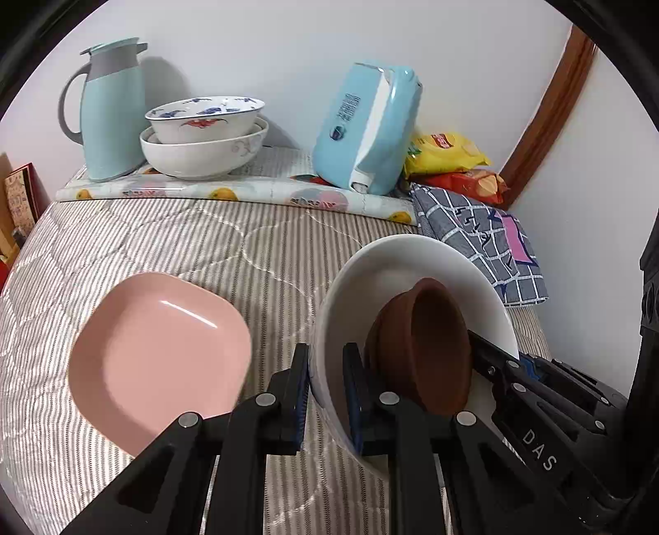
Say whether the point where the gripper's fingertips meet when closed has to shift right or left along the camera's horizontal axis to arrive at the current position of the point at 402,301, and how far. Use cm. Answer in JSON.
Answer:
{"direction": "right", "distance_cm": 3.5}

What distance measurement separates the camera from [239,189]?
291mm

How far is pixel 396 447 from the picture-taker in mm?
57

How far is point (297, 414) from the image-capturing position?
72mm

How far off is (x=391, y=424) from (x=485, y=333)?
104 mm

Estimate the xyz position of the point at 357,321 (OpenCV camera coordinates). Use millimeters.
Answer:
(16, 18, 130)

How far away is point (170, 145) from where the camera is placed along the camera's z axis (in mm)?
219

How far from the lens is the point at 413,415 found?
6.8 cm

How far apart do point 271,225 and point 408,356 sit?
0.250 metres

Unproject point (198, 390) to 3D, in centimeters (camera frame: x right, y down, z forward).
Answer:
(-9.9, 8.1, 16.8)

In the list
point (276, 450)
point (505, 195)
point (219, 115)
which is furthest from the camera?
point (505, 195)

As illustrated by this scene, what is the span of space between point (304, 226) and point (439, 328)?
22.3 cm

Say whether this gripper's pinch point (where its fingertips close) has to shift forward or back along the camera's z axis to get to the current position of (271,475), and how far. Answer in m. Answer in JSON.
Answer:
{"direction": "forward", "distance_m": 0.022}

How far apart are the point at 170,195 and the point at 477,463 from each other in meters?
0.376

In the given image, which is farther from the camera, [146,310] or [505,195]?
[505,195]

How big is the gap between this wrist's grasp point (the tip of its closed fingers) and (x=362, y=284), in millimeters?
41

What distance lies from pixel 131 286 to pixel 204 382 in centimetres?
10.7

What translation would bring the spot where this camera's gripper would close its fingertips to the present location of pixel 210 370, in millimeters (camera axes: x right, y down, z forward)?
(-91, 32, 47)

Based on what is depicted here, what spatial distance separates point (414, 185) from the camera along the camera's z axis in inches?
13.25

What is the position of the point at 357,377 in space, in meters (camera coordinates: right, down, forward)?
(0.012, 0.034, 0.090)

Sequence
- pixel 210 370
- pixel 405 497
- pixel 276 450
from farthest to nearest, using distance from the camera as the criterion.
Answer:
pixel 210 370 → pixel 276 450 → pixel 405 497

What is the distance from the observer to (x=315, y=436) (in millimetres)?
180

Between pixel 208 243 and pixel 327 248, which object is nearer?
pixel 208 243

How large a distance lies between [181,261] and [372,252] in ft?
0.698

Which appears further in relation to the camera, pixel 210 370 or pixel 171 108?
pixel 171 108

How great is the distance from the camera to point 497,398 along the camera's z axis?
0.093 metres

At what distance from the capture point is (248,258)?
0.263 meters
